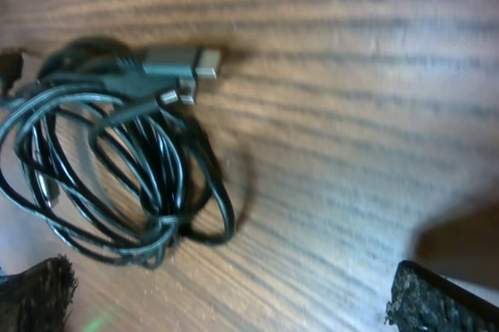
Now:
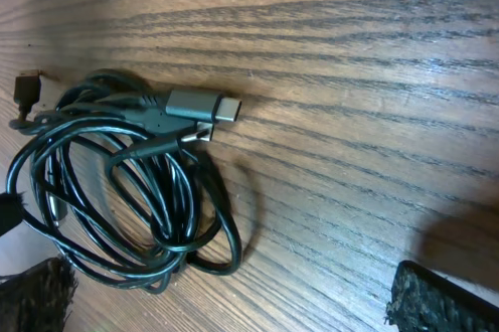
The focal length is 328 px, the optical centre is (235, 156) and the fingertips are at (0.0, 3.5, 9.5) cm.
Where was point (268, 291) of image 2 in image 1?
[264, 260]
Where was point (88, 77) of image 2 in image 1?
[66, 47]
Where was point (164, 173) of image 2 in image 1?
[151, 143]
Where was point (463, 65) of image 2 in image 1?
out of view
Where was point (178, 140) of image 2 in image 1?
[157, 98]
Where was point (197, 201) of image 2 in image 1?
[186, 170]
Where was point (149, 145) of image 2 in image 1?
[128, 107]
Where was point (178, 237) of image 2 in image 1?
[168, 208]
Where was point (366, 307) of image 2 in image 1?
[365, 269]
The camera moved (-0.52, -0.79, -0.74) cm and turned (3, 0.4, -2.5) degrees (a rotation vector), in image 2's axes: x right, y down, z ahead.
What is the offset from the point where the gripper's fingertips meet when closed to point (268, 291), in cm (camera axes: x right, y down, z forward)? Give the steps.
Match in image 1: (264, 260)
Lens distortion: small
Without the rotation = (264, 260) rotated by (-3, -0.4, 2.5) degrees = (257, 280)
Shift in x = 257 - 268 = -11 px
Pixels from centre = 257 - 235 = 22 px
Depth = (focal length × move right - pixels from centre × move ahead) / shift = (328 × (-0.52) - 22 × (-0.74)) / (-11) = (-170.56 - (-16.28)) / (-11) = -154.28 / (-11) = 14.0 cm
Right of the camera = (x - centre x) × depth / focal length = (268 - 235) × 14.0 / 328 = 1.4 cm
Down from the camera = (y - centre y) × depth / focal length = (291 - 156) × 14.0 / 328 = 5.8 cm
Offset = (right, down, depth) - fingertips = (1.4, 5.8, 14.0) - (0.0, 3.5, 9.5) = (1.4, 2.3, 4.5) cm
Between the fingers? no
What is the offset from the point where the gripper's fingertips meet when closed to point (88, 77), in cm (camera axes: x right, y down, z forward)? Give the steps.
Match in image 1: (66, 47)
Lens distortion: small
Without the rotation = (66, 47) rotated by (-3, -0.4, 2.5) degrees = (70, 58)
Shift in y = 58 - 77 = -19 px
Pixels from centre = 58 - 156 = -98 px
Depth = (focal length × move down - pixels from centre × move ahead) / shift = (328 × (-0.79) - (-98) × (-0.74)) / (-19) = (-259.12 - 72.52) / (-19) = -331.64 / (-19) = 17.5 cm
Right of the camera = (x - centre x) × depth / focal length = (88 - 235) × 17.5 / 328 = -7.8 cm
Down from the camera = (y - centre y) × depth / focal length = (77 - 156) × 17.5 / 328 = -4.2 cm
Offset = (right, down, depth) - fingertips = (-7.8, -4.2, 17.5) - (0.0, 3.5, 9.5) = (-7.8, -7.7, 8.0) cm
Between the fingers? no
